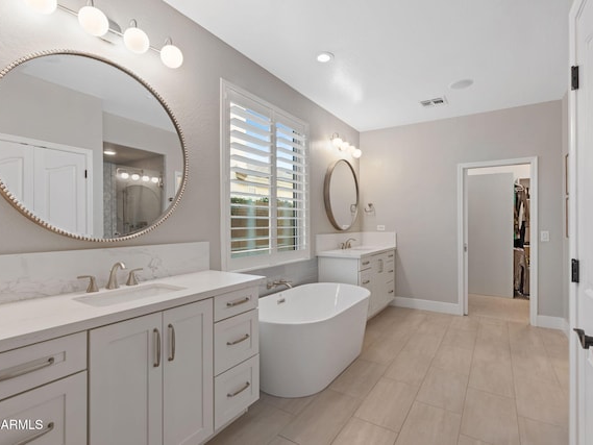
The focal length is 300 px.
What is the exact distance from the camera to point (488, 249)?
197 inches

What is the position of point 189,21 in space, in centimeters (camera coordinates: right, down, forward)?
(-77, -144, 213)

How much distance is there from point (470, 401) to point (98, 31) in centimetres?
321

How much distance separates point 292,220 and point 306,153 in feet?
2.65

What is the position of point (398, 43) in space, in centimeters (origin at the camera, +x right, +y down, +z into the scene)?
(83, -146, 240)

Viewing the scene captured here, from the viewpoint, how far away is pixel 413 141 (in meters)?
4.35

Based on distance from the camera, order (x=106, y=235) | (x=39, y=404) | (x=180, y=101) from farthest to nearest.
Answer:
(x=180, y=101)
(x=106, y=235)
(x=39, y=404)

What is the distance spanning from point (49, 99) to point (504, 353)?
3970 millimetres

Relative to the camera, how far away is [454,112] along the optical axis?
391 centimetres

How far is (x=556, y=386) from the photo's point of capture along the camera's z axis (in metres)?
2.27

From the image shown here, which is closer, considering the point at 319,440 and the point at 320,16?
the point at 319,440

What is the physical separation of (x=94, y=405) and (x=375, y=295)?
318 centimetres

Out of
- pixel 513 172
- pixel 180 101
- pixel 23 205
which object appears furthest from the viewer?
pixel 513 172

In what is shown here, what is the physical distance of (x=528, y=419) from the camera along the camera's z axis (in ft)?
6.20

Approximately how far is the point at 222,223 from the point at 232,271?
407 mm

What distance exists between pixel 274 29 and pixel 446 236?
3.37 m

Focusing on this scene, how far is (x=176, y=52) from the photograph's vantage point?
1878 mm

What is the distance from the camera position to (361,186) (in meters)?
4.76

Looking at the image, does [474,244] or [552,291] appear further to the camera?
[474,244]

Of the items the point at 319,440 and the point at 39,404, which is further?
the point at 319,440

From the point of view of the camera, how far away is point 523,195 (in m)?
5.29

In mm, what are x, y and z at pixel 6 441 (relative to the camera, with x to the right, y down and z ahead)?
(-880, 665, 917)

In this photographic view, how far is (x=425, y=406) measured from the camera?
2.03 m
